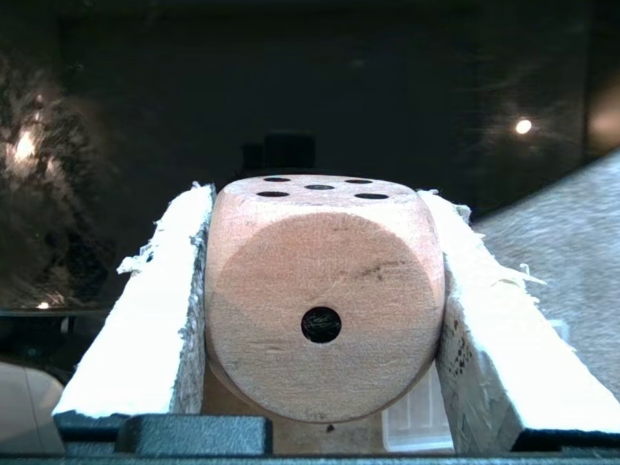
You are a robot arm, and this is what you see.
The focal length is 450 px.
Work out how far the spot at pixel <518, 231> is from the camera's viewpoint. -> around 665 millimeters
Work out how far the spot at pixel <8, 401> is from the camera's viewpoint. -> around 380 millimeters
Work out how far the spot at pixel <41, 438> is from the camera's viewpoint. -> around 387 millimeters
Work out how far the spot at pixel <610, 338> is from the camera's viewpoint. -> around 699 millimeters
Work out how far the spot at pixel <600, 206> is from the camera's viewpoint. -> around 669 millimeters
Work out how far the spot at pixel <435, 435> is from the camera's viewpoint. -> around 696 millimeters
